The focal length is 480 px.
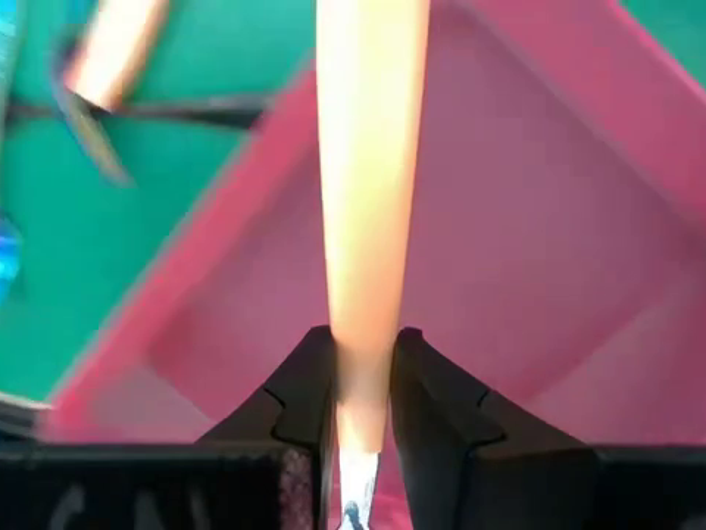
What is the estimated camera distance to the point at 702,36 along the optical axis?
20.9cm

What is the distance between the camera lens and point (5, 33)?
8.25 inches

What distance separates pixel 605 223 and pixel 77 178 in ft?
0.841

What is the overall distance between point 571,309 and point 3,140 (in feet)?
0.962

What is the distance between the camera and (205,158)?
0.745 ft

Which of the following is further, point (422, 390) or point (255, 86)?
point (255, 86)

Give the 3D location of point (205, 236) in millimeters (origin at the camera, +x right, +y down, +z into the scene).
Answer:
(-70, -14, 222)

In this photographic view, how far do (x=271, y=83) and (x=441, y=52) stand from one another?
7.7 centimetres

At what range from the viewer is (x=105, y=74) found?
8.20 inches

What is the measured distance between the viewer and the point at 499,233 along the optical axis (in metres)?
0.233

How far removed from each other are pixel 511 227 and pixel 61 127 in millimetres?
223

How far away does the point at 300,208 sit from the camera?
9.09 inches

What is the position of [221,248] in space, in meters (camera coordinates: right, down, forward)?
(-0.066, -0.008, 0.235)

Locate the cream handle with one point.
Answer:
[365, 295]

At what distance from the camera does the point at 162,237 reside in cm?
23.9

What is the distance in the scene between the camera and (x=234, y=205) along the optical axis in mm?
220

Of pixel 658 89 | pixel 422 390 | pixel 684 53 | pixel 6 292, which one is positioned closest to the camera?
pixel 422 390

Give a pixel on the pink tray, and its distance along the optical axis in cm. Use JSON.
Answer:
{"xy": [605, 265], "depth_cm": 23.4}

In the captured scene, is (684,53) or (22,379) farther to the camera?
(22,379)
